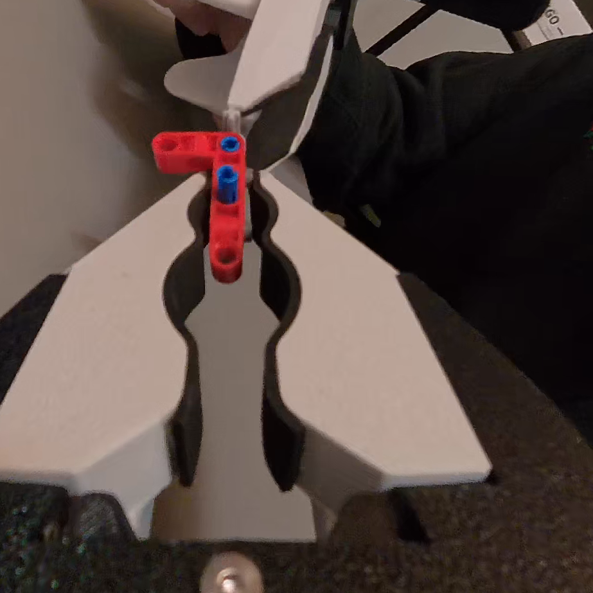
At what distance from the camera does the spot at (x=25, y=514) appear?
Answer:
It's about 6.0 centimetres away.
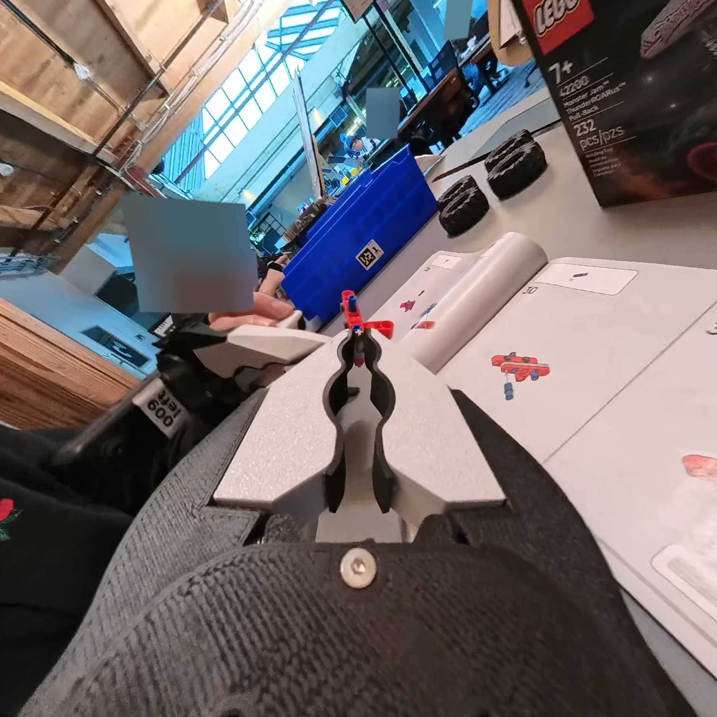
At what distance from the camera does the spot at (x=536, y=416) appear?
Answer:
It's about 14.6 centimetres away.
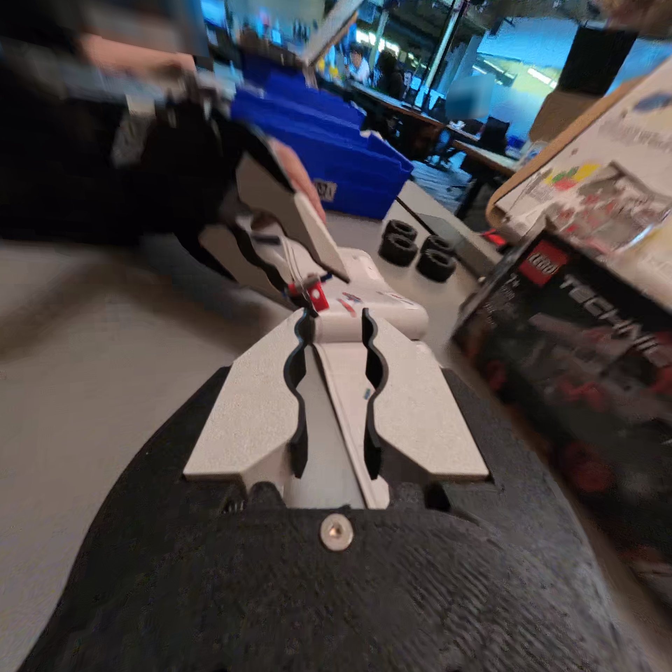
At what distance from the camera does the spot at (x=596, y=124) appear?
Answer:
It's about 36.8 centimetres away.
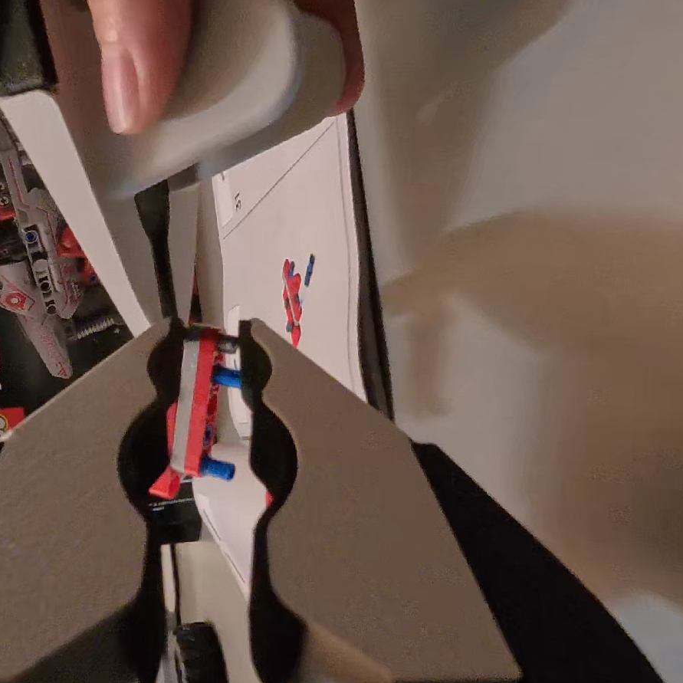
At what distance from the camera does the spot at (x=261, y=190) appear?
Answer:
It's about 25.5 centimetres away.
